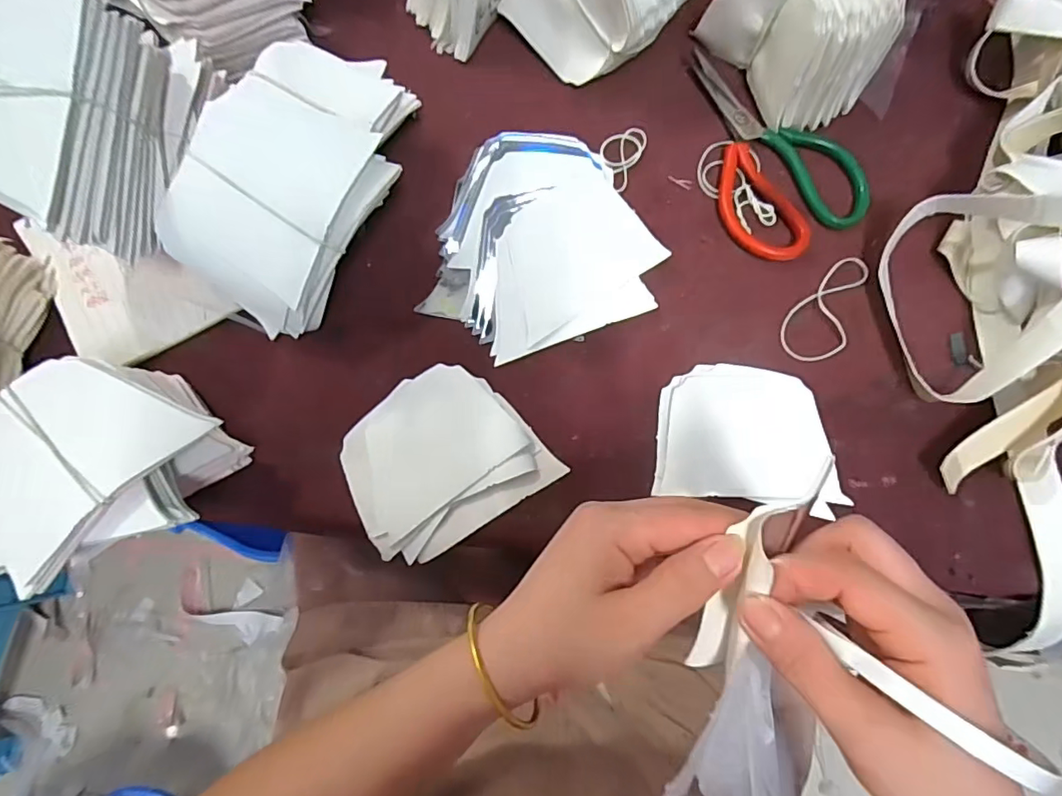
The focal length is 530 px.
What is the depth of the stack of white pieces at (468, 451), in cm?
37.1
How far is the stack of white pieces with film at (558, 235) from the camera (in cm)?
39.4
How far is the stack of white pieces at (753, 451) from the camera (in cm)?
37.8
